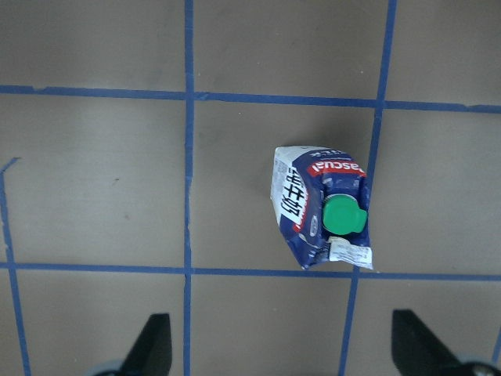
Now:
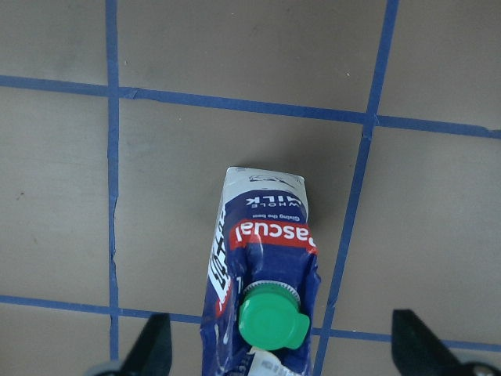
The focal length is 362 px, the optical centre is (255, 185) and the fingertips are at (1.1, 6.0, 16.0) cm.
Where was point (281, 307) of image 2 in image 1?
[349, 205]
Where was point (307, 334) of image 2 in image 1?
[365, 222]
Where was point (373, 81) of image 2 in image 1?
[380, 76]
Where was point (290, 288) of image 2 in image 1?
[352, 197]
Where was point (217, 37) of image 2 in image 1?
[266, 52]
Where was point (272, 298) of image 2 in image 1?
[342, 201]
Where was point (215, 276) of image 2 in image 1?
[289, 211]
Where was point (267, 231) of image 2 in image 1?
[333, 165]
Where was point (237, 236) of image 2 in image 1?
[315, 169]
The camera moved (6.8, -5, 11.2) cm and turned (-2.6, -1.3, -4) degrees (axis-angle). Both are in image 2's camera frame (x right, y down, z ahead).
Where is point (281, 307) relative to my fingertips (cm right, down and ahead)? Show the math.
Same point in image 1: (349, 205)
Lens distortion: small
With the camera's turn undone = (349, 205) rotated by (2.6, 1.3, 4) degrees = (357, 195)
Parallax in y = 195 - 307 = -112 px
Pixels from centre = 195 - 185 = 10 px
Depth = (focal length * move down - pixels from centre * move ahead) / parallax = (362 * (-5) - 10 * 11.2) / (-112) = (-1810 - 112) / (-112) = -1922 / (-112) = 17.2 cm
Right of the camera = (x - centre x) * depth / focal length = (281 - 255) * 17.2 / 362 = 1.2 cm
Down from the camera = (y - centre y) * depth / focal length = (307 - 185) * 17.2 / 362 = 5.8 cm
From the fingertips = (right, down, depth) - fingertips = (1.2, 5.8, 17.2) - (1.1, 6.0, 16.0) = (0.1, -0.2, 1.2) cm
Is that point where the fingertips would close? maybe
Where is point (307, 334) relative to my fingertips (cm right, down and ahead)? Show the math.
Same point in image 1: (365, 222)
Lens distortion: small
With the camera's turn undone = (365, 222) rotated by (2.6, 1.3, 4) degrees = (371, 214)
Parallax in y = 214 - 334 = -120 px
Pixels from centre = 214 - 185 = 29 px
Depth = (focal length * move down - pixels from centre * move ahead) / parallax = (362 * (-5) - 29 * 11.2) / (-120) = (-1810 - 324.8) / (-120) = -2134.8 / (-120) = 17.8 cm
Right of the camera = (x - centre x) * depth / focal length = (307 - 255) * 17.8 / 362 = 2.6 cm
Down from the camera = (y - centre y) * depth / focal length = (334 - 185) * 17.8 / 362 = 7.3 cm
From the fingertips = (right, down, depth) - fingertips = (2.6, 7.3, 17.8) - (1.1, 6.0, 16.0) = (1.5, 1.3, 1.8) cm
Is that point where the fingertips would close? no
